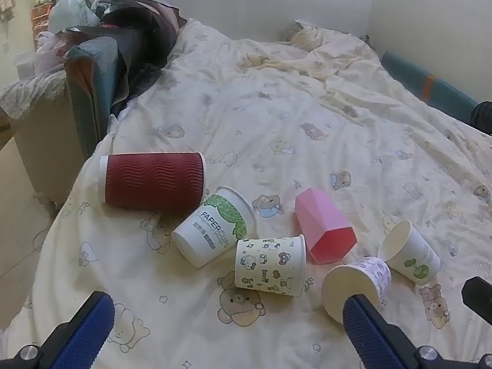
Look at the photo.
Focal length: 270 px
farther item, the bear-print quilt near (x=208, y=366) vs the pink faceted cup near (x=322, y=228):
the pink faceted cup
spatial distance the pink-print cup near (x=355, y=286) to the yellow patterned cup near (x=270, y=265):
9 cm
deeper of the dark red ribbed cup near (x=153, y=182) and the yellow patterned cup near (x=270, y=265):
the dark red ribbed cup
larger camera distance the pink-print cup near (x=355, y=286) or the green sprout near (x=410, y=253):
the green sprout
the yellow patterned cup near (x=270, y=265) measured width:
7 cm
